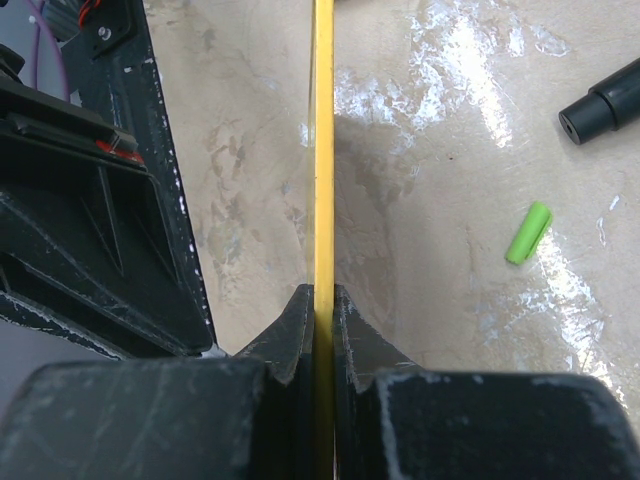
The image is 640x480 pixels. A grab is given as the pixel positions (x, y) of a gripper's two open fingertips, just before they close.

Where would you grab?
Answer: [[505, 287], [547, 180]]

